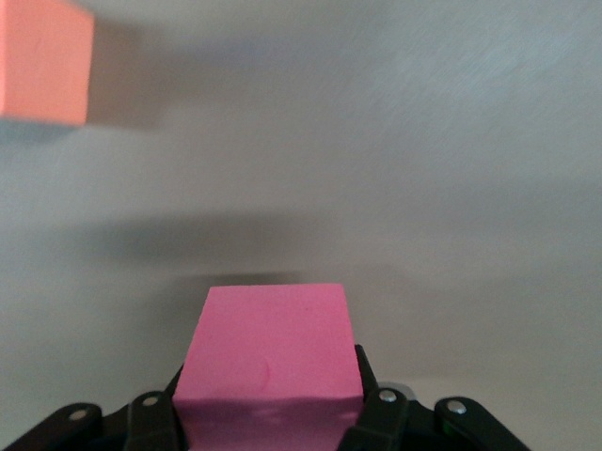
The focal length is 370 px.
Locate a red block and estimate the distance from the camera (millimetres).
(269, 362), 125 millimeters
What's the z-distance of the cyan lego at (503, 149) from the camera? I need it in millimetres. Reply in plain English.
I can't see the cyan lego here.
